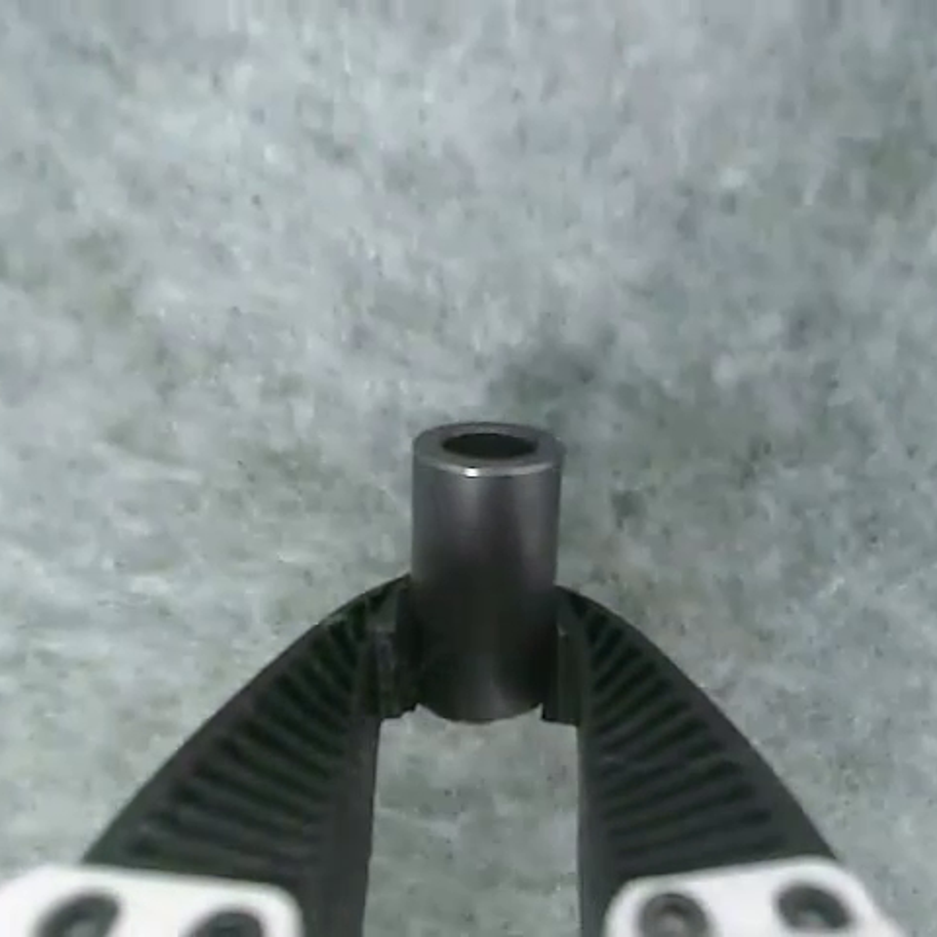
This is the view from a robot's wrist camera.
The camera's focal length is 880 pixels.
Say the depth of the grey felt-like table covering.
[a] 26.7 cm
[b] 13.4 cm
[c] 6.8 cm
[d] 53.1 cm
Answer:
b
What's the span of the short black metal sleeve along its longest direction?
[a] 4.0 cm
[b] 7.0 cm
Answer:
a
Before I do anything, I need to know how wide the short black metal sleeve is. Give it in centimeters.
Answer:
1.9 cm.
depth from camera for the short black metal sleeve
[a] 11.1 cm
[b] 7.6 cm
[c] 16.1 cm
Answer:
a
